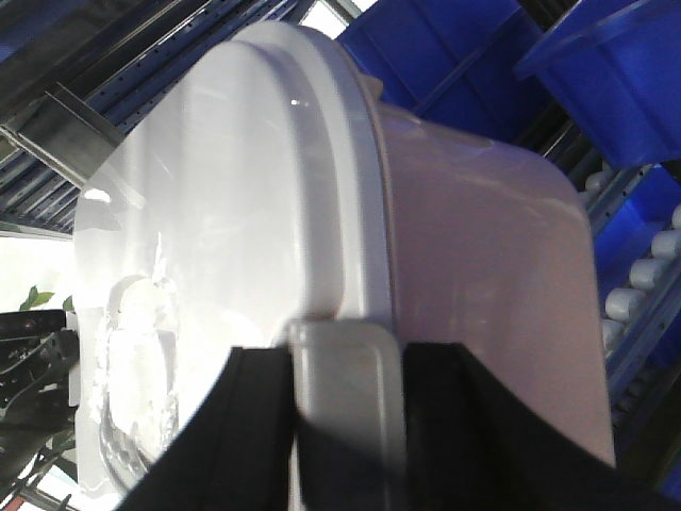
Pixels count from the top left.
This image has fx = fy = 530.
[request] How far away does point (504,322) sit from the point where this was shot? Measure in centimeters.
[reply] 15.0
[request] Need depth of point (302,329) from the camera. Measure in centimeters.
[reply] 10.2
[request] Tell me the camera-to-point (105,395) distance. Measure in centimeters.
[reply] 23.7
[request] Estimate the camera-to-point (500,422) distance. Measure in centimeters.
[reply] 8.0
